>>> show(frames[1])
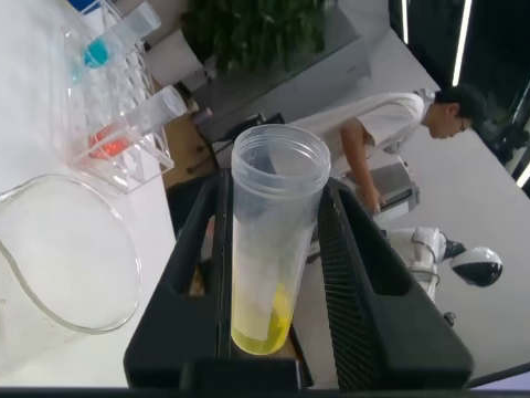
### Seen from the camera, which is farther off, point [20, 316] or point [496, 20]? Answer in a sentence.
In terms of distance to the camera, between point [20, 316] and point [496, 20] the larger belongs to point [496, 20].

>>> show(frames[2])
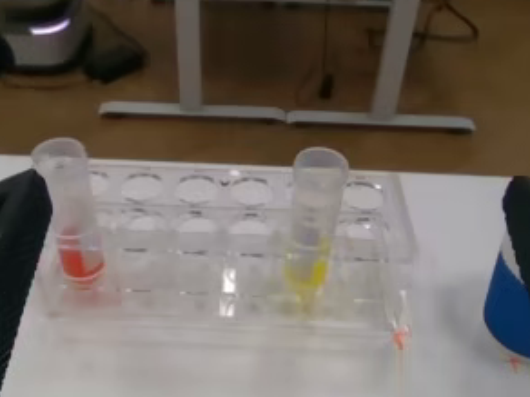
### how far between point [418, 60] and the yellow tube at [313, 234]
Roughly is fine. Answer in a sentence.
Point [418, 60] and the yellow tube at [313, 234] sit about 2.1 meters from each other.

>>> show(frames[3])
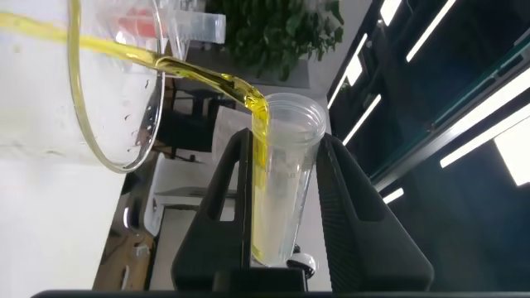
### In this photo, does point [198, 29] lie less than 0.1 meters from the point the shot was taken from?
no

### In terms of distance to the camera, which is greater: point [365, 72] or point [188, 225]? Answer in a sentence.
Of the pair point [365, 72] and point [188, 225], the one farther out is point [365, 72].

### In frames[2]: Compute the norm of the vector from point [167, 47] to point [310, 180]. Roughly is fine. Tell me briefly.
The distance of point [167, 47] from point [310, 180] is about 2.1 meters.

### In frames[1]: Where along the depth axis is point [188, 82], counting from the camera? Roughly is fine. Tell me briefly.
The camera sees point [188, 82] at a depth of 3.6 meters.

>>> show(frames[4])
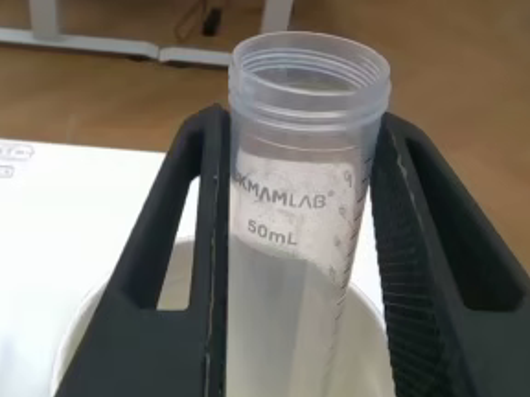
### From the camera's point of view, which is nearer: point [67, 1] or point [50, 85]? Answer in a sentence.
Between point [67, 1] and point [50, 85], the one that comes first in depth is point [50, 85].

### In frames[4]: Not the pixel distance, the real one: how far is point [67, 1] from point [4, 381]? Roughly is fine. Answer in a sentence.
Point [4, 381] lies at a distance from point [67, 1] of about 1.8 meters.

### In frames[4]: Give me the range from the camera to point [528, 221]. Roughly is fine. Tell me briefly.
Point [528, 221] lies at roughly 1.4 meters from the camera.

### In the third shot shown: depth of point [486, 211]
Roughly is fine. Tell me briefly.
Point [486, 211] is at a depth of 2.9 meters.

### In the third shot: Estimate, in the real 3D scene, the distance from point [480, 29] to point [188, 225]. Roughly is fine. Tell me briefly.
The straight-line distance between point [480, 29] and point [188, 225] is 4.1 meters.

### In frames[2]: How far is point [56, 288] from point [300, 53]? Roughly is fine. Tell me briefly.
The straight-line distance between point [56, 288] and point [300, 53] is 2.0 meters.

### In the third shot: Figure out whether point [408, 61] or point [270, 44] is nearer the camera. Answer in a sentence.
Of the two, point [270, 44] and point [408, 61], the one nearest the camera is point [270, 44].

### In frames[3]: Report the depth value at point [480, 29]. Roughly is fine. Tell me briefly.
Point [480, 29] sits 3.1 meters from the camera.

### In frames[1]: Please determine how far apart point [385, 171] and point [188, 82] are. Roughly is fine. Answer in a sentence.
In the real scene, point [385, 171] and point [188, 82] are separated by 2.4 meters, point to point.

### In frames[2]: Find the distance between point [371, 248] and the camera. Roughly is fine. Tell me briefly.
The depth of point [371, 248] is 0.4 meters.

